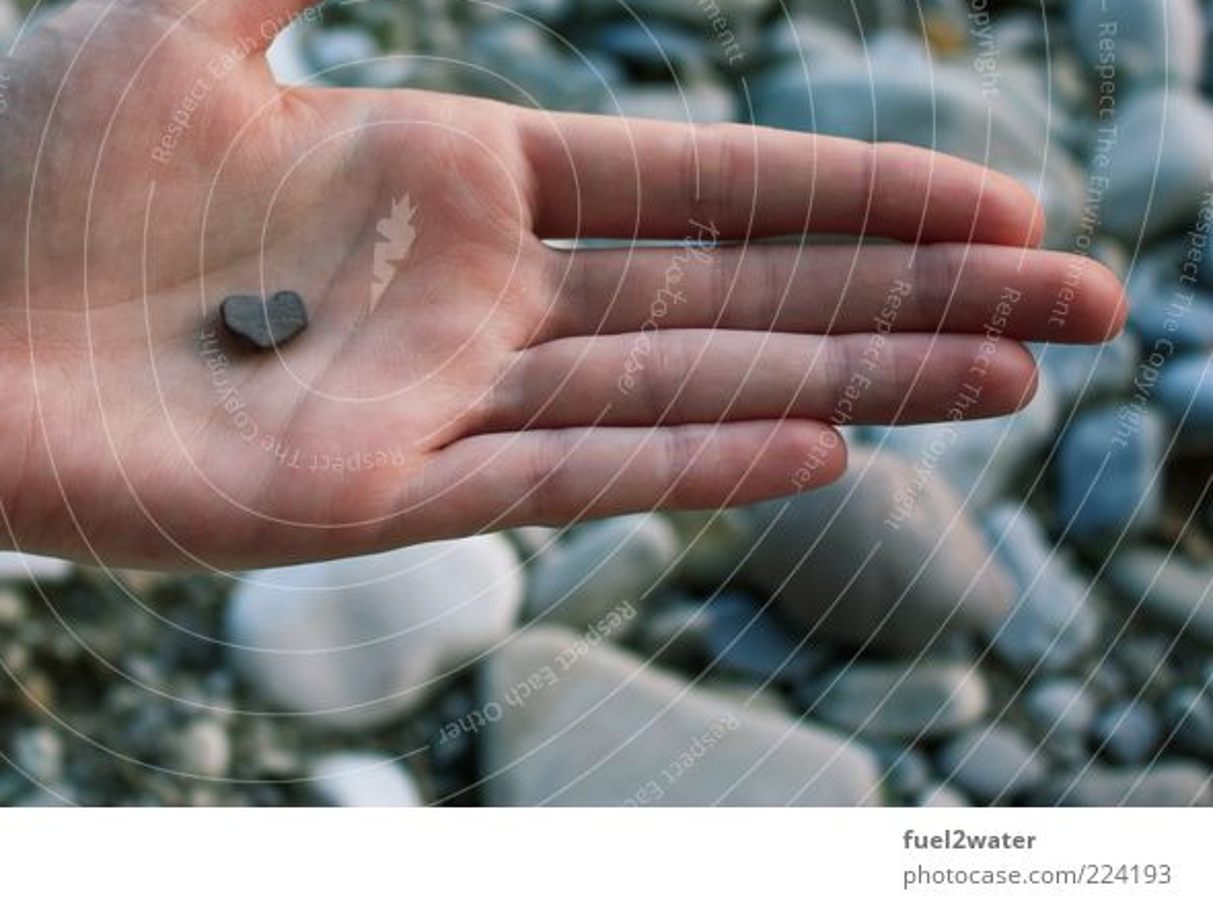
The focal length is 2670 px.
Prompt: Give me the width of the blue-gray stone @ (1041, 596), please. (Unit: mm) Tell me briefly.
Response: I'd say 23 millimetres.

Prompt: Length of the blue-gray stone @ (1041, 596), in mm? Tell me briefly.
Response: I'd say 36 millimetres.

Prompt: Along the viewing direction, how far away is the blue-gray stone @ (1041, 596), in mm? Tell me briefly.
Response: 564 millimetres from the camera.

